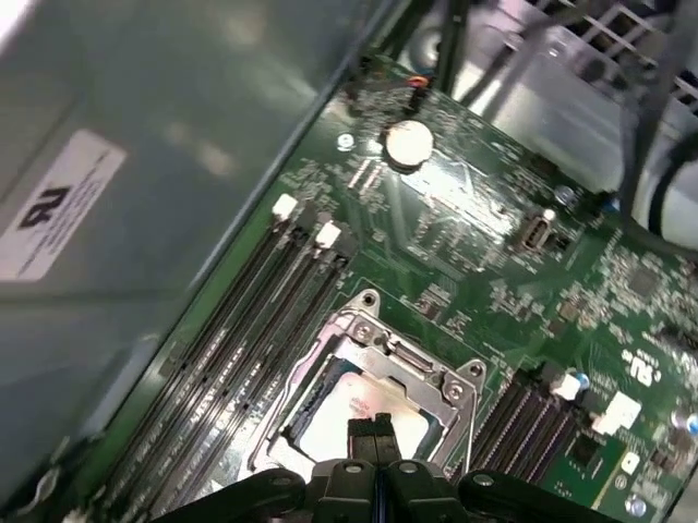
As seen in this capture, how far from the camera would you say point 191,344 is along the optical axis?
182 mm

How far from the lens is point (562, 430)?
183mm

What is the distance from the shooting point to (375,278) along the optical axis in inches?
7.41

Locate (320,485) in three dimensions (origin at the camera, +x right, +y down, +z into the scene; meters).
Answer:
(-0.007, 0.056, 0.109)

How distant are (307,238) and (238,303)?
0.040 meters

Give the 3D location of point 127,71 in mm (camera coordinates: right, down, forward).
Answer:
(-37, -32, 71)

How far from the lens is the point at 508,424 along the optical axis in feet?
0.604

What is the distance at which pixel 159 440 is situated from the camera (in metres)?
0.180

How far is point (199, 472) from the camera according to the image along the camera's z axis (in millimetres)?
180

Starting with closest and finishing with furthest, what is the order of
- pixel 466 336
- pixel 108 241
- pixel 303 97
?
pixel 108 241
pixel 303 97
pixel 466 336

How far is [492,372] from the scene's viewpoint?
0.189 m

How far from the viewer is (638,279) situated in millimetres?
194

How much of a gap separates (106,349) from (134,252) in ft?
0.148

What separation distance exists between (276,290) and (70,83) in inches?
4.99

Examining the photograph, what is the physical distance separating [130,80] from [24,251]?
1.38 inches

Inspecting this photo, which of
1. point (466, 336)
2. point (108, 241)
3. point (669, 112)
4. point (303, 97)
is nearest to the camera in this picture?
point (108, 241)

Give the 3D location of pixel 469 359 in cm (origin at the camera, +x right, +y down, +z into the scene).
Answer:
(5.3, 4.1, 18.8)

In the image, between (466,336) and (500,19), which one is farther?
(500,19)

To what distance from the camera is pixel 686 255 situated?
18.8 cm

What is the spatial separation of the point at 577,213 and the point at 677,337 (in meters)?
0.072

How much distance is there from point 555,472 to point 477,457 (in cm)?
3.2

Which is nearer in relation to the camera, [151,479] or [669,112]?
[151,479]
